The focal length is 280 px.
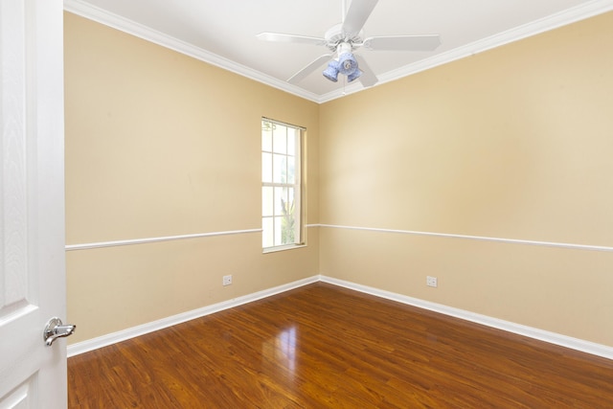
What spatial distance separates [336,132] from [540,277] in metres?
2.89

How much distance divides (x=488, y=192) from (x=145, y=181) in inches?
132

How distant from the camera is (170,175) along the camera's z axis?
2.81 metres

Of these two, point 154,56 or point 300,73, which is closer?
point 300,73

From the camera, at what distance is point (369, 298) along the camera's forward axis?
361 cm

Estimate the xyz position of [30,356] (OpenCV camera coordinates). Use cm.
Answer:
(-73, 40, 75)

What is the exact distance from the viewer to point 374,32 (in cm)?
264

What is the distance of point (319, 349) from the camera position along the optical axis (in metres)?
2.40

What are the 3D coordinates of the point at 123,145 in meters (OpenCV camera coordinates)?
(-1.63, -0.53, 2.51)

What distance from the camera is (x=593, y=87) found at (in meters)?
2.32

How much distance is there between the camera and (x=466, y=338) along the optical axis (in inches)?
102

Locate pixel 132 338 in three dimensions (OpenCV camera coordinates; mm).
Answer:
(-1566, 1208, 2539)

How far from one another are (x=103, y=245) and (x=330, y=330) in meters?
2.18

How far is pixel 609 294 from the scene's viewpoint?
89.4 inches

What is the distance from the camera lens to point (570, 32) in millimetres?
2408

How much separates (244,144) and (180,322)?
6.81 ft

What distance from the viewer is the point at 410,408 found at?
1.72 meters

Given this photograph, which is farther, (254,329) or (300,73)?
(254,329)

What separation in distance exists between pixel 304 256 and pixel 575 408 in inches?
119

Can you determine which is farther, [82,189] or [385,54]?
[385,54]

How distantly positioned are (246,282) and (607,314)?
11.1 feet
